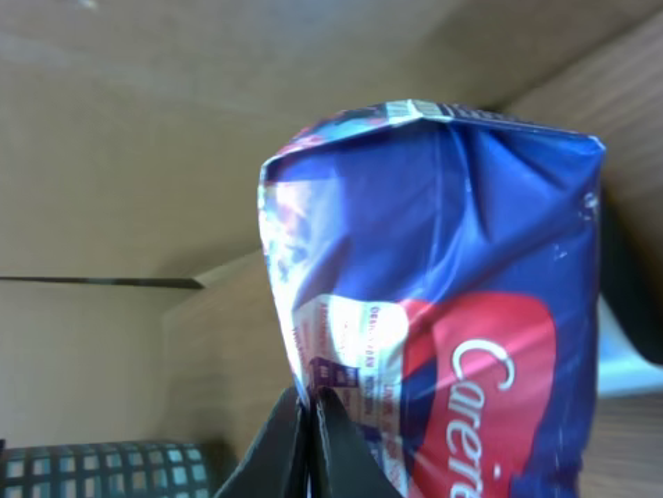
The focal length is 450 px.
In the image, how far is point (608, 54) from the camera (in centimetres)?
22.7

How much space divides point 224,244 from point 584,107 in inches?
14.74

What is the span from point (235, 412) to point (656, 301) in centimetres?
47.3

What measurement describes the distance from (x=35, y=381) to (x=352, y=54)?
0.649 m

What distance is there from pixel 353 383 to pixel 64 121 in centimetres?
23.5

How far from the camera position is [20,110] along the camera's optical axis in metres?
0.225

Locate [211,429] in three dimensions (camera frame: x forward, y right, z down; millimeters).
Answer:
(613, -166, 249)

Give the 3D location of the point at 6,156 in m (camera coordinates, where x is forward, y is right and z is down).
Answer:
(0.266, -0.201, -0.057)

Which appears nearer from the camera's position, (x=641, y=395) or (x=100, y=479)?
(x=641, y=395)

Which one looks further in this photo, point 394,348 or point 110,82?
point 110,82

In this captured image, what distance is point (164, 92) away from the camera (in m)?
0.227

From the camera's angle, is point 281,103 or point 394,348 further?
point 281,103

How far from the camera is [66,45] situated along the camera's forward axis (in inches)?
7.38

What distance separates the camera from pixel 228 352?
1.916ft

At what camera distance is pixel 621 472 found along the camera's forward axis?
0.209 m

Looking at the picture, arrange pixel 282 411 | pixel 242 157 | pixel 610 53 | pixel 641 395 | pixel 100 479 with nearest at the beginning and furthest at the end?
pixel 282 411, pixel 641 395, pixel 610 53, pixel 242 157, pixel 100 479

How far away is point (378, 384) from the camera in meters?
0.088

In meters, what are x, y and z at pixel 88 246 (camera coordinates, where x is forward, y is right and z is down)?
(0.460, -0.257, -0.002)

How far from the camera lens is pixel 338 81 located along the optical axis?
23.7cm

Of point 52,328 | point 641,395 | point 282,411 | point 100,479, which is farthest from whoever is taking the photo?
point 52,328

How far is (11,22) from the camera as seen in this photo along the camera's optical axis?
173mm

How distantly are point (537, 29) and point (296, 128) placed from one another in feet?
0.447
